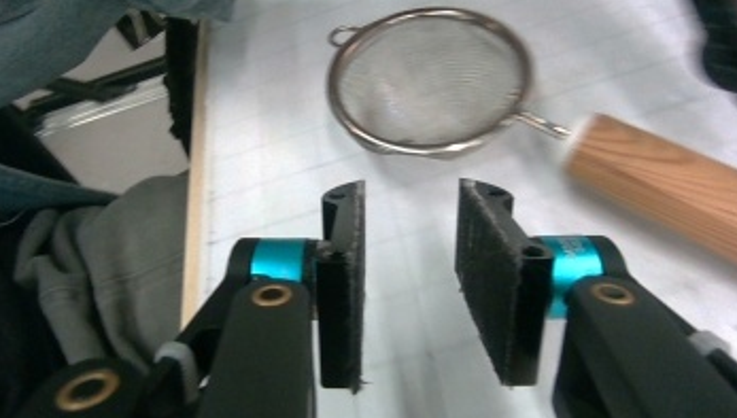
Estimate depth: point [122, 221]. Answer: about 29.7cm
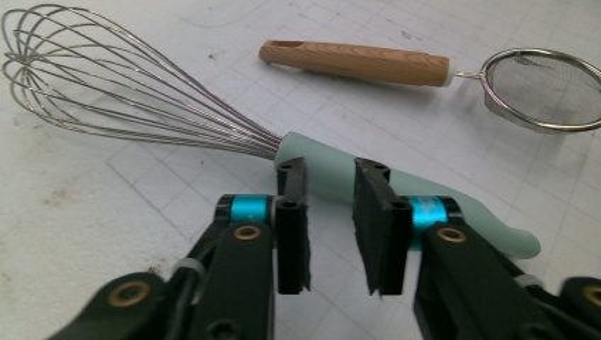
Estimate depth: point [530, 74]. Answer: about 20.3cm
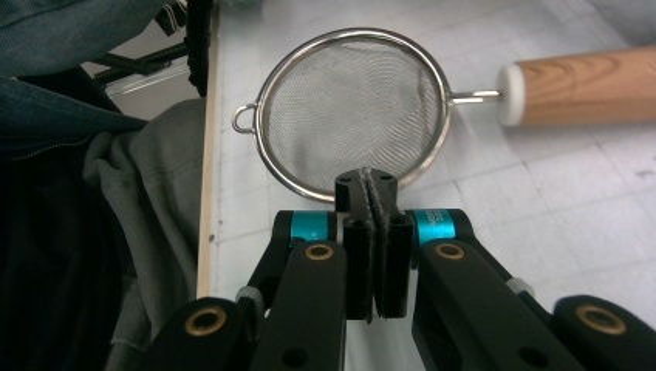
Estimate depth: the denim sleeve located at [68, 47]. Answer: about 23.7cm
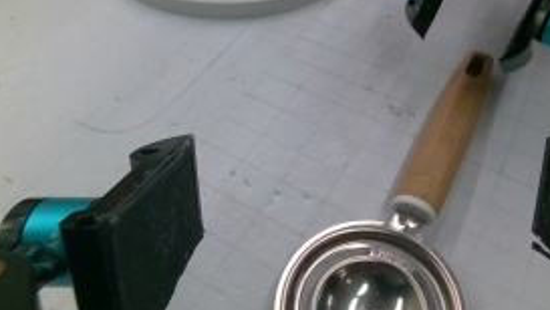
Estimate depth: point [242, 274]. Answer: about 19.3cm
